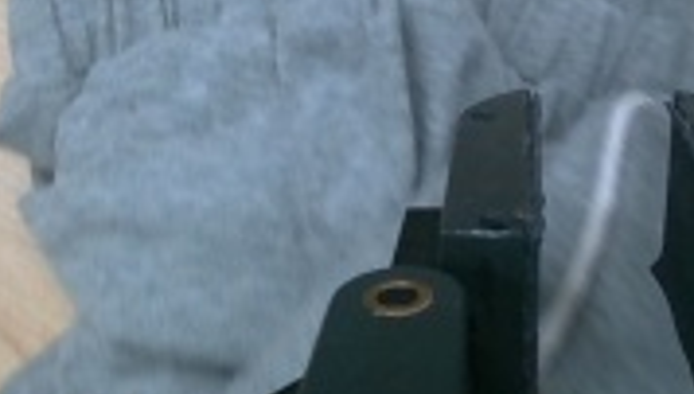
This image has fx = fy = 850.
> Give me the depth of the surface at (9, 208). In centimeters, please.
22.5
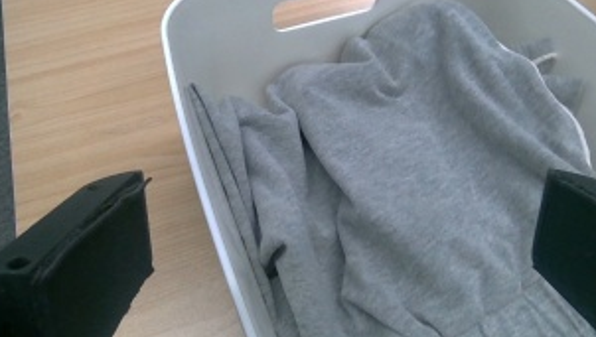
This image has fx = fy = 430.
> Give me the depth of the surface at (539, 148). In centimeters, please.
20.7
